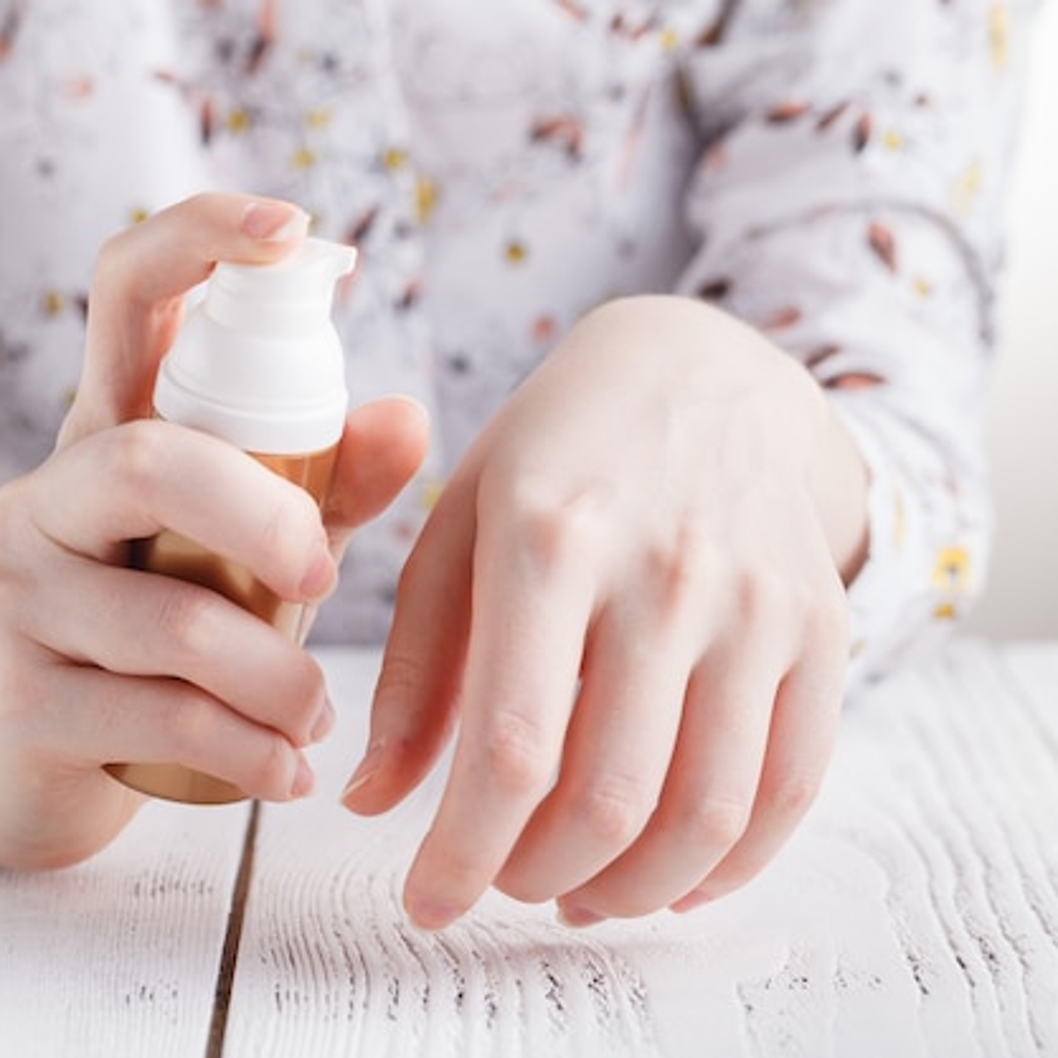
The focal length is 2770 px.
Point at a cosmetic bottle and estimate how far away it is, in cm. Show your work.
Pixel: (262, 412)
Edge pixels: (176, 797), (308, 239)
Size in pixels = √((308 - 176)² + (797 - 239)²) = 573 px
Actual size ≈ 11.7 cm
Distance = focal length × actual size / size in pixels = 2770 × 11.7 / 573 = 56.6 cm
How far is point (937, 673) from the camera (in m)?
0.834
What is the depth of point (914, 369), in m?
0.836
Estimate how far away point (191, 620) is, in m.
0.577
